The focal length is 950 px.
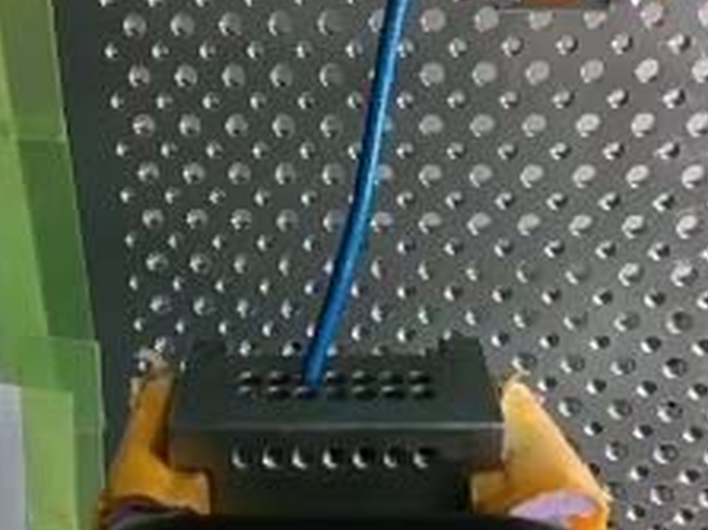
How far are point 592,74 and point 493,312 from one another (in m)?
0.103

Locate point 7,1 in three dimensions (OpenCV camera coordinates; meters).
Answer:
(-0.141, -0.108, 0.390)

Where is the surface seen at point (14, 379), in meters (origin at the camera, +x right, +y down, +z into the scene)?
(-0.161, 0.054, 0.447)

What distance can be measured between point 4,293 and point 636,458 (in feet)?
0.954

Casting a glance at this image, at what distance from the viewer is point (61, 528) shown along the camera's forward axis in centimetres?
47.1

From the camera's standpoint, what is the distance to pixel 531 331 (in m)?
0.403

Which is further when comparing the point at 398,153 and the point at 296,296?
the point at 296,296

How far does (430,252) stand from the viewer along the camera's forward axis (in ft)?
1.306

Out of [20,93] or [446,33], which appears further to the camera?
[20,93]

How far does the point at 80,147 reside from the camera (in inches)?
15.95

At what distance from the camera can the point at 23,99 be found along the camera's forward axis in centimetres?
40.2

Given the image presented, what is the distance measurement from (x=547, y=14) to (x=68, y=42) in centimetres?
19.2

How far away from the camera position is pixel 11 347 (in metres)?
0.442

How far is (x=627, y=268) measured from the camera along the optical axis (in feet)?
1.290

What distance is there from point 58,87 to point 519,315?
216mm

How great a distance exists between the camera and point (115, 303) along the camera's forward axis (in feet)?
1.399

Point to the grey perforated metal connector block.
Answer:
[334,417]

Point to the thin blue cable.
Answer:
(363,179)
